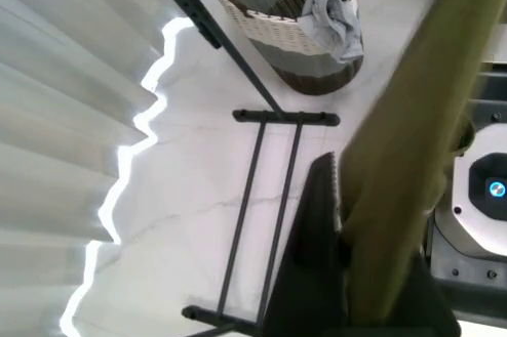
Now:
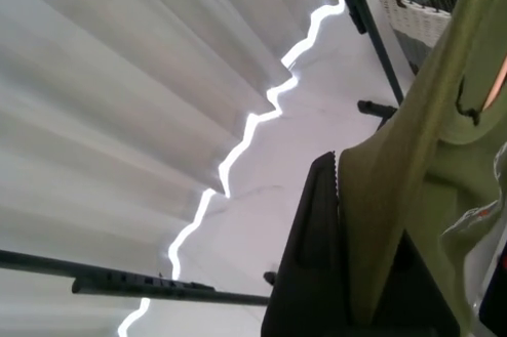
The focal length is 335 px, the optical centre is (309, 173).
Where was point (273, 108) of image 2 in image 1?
[145, 135]
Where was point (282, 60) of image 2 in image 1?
[142, 83]
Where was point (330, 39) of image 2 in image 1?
[190, 52]
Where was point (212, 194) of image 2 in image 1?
[99, 245]
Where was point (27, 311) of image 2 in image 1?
out of view
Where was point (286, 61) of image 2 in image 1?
[147, 84]
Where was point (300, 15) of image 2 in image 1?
[150, 34]
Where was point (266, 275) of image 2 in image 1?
[184, 311]
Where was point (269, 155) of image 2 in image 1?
[154, 186]
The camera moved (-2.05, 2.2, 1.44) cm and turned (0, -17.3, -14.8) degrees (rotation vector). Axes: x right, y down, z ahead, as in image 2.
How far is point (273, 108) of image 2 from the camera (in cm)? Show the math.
In image 1: (145, 135)
Lens distortion: small
Corrected for the turn = (145, 135) rotated by (0, 17.3, 14.8) degrees = (270, 114)
Shift in y = 114 - 108 = 6 px, too small to triangulate
Depth by eye ≈ 147.9 cm
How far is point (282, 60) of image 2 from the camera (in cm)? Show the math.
In image 1: (142, 83)
Lens distortion: small
Corrected for the turn = (142, 83) rotated by (0, 17.3, 14.8) degrees = (279, 67)
Shift in y = 67 - 60 = 7 px, too small to triangulate
Depth by eye ≈ 148.9 cm
